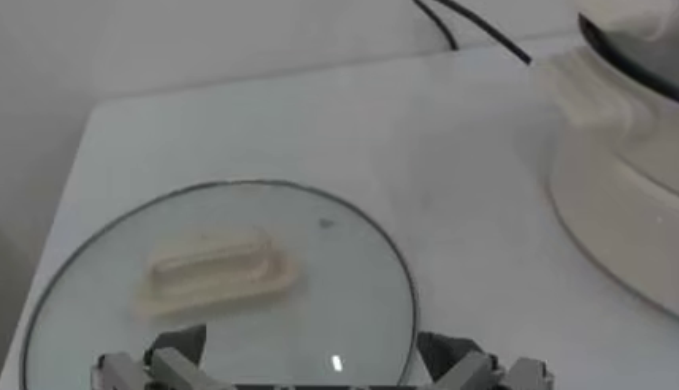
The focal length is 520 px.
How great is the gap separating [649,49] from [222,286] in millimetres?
289

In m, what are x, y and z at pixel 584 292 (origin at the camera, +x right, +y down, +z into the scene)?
(0.172, 0.070, 0.387)

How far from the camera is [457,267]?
40.6 cm

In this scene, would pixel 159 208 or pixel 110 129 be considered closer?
pixel 159 208

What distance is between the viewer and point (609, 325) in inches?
14.38

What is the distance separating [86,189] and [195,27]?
0.227 metres

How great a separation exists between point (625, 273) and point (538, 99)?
0.261 meters

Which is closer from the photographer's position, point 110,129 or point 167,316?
point 167,316

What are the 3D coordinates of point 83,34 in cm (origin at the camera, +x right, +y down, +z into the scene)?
(-28.4, -17.9, 55.6)

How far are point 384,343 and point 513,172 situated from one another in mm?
226

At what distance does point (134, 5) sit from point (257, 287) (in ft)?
1.245

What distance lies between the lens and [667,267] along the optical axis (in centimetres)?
35.2

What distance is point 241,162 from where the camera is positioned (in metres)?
0.507

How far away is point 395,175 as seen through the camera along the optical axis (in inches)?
19.31

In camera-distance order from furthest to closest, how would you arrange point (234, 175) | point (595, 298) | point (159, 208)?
1. point (234, 175)
2. point (159, 208)
3. point (595, 298)

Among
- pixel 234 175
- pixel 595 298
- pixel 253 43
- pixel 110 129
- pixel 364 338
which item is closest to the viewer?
pixel 364 338

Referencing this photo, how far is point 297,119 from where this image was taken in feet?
1.851

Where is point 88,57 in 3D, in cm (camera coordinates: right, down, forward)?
(-28.7, -15.7, 57.2)

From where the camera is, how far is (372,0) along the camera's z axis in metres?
0.620

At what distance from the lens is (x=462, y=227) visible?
439mm

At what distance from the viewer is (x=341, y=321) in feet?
1.175

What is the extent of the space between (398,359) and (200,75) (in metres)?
0.428

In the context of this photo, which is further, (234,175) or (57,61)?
(57,61)
